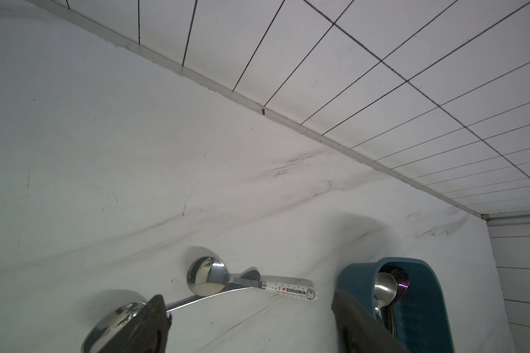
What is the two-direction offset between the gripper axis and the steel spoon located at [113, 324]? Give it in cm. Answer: 11.2 cm to the left; 8.9 cm down.
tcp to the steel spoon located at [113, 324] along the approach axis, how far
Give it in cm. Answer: Approximately 4.3 cm.
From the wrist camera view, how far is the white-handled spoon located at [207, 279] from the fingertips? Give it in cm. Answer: Approximately 14.3 cm.
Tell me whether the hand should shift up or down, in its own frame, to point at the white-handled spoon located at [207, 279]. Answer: Down.
